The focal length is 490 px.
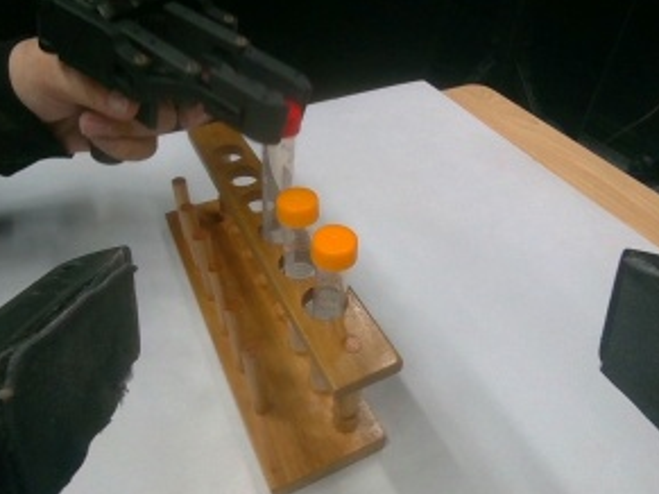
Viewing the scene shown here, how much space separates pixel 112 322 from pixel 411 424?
0.247 metres

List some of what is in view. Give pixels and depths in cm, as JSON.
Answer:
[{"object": "red-capped tube", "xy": [286, 152], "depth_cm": 24.4}, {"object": "wooden rack", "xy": [293, 386], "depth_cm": 29.0}]

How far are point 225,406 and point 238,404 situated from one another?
0.018 m

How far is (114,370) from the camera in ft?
0.256

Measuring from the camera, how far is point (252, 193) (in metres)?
0.312

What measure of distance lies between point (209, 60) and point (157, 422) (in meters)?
0.208

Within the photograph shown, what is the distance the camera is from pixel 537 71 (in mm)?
1481

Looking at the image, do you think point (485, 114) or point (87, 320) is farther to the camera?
point (485, 114)

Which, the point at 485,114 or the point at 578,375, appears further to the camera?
the point at 485,114

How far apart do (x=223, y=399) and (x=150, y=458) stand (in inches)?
1.99

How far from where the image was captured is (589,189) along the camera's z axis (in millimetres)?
501

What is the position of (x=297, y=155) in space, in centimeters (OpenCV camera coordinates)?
(-3.2, -9.3, 49.8)

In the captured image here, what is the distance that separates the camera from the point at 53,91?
261 mm

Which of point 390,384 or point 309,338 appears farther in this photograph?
point 390,384

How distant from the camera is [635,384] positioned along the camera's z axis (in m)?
0.082

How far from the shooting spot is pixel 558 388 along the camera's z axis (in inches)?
12.22

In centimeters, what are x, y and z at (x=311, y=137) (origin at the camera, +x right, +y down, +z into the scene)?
(-2.0, -11.8, 52.5)

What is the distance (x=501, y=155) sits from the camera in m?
0.504
